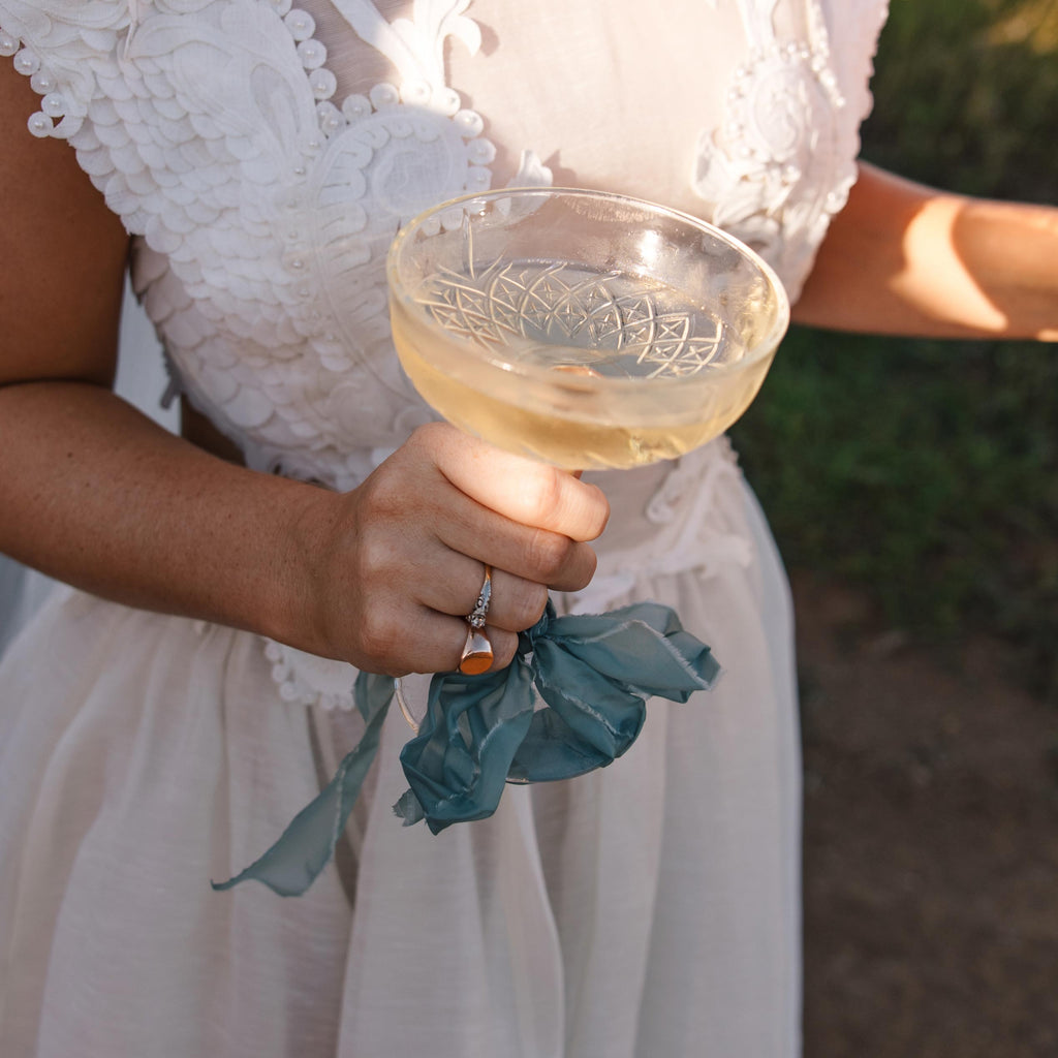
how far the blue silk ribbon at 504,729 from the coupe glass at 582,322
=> 4 inches.
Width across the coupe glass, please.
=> 4 inches.
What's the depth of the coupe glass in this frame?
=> 18 inches.
